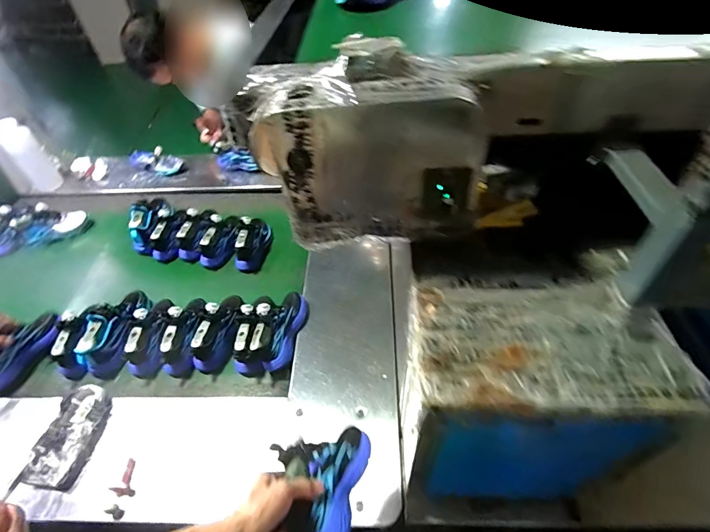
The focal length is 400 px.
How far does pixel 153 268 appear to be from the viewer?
1227mm

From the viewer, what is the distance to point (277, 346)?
3.038 ft

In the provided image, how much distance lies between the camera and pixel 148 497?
2.511 feet

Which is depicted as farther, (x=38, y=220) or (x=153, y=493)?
(x=38, y=220)

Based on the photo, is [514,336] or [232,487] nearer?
[514,336]

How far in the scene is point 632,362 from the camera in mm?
456

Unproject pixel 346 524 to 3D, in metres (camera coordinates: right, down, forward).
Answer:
(-0.010, 0.325, 0.497)

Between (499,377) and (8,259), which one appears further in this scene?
(8,259)

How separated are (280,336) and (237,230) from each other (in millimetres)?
414

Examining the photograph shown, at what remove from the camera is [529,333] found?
488mm

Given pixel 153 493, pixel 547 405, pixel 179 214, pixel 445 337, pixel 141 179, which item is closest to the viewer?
pixel 547 405

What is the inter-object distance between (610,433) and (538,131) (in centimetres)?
39.6

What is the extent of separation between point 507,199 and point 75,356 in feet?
3.187

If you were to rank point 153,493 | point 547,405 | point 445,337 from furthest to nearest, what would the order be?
point 153,493, point 445,337, point 547,405

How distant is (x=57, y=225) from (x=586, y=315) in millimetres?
1517

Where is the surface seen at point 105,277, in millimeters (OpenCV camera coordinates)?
(-791, 36, 1252)

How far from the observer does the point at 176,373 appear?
37.44 inches

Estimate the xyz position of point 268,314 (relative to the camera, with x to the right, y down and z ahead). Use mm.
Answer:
(-205, 115, 937)

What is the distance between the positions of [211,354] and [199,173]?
33.56 inches

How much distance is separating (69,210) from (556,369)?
1518 mm

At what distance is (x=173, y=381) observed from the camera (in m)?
0.957

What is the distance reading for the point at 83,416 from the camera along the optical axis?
84.9 centimetres

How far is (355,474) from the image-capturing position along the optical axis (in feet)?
1.868
